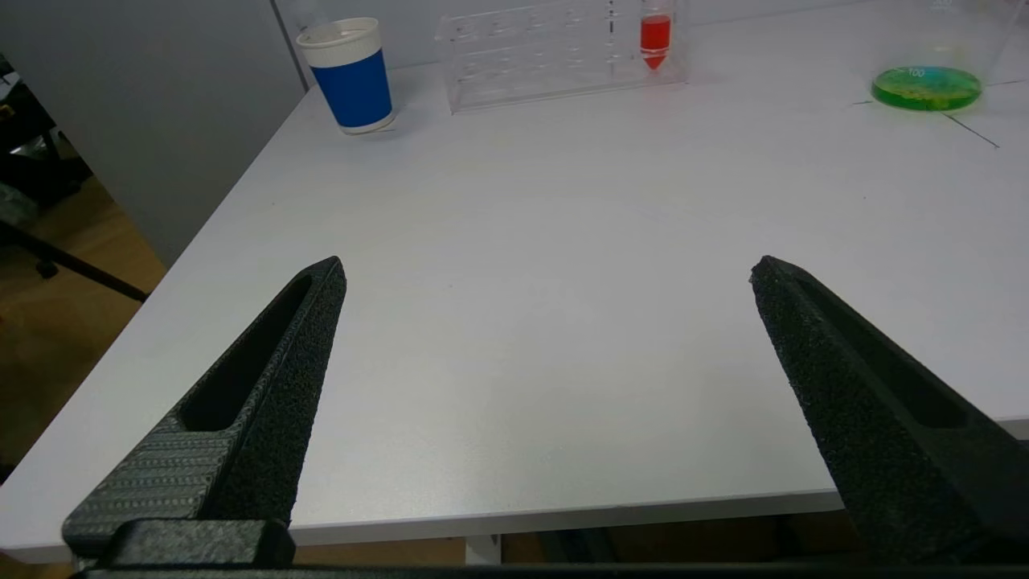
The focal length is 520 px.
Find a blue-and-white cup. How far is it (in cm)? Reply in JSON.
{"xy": [341, 45], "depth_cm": 46.7}
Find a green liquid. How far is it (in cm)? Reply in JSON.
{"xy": [909, 87], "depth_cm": 40.9}
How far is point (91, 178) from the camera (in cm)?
252.6
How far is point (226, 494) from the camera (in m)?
0.068
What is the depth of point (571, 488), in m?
0.219
